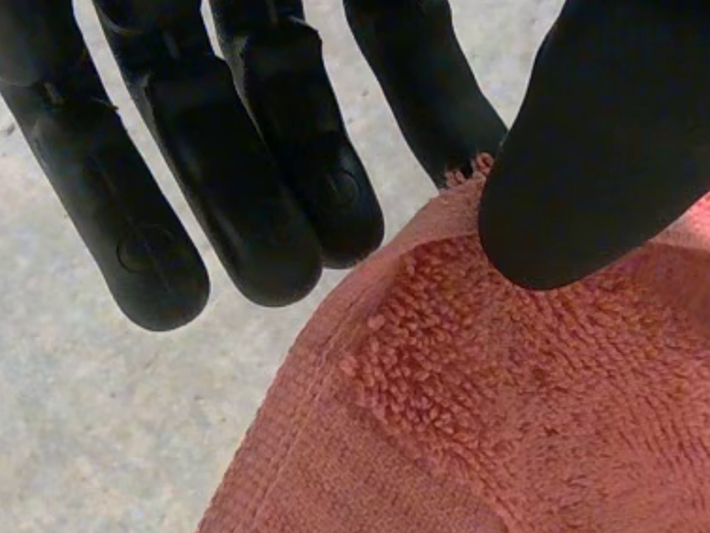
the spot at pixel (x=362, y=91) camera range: 721 mm
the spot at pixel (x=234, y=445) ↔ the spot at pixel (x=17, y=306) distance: 218 mm
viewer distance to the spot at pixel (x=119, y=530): 614 mm
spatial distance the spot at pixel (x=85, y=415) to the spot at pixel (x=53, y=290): 109 mm
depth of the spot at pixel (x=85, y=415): 618 mm
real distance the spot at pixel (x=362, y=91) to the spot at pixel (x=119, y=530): 456 mm
